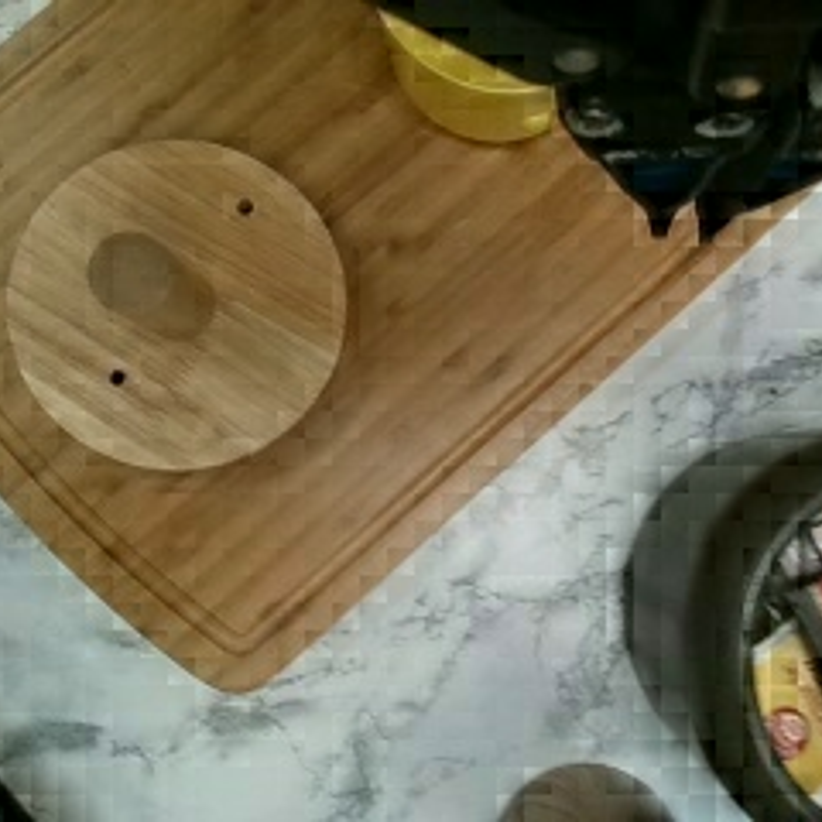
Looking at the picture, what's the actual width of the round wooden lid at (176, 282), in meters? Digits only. 0.141
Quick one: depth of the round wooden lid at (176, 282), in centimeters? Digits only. 39.3
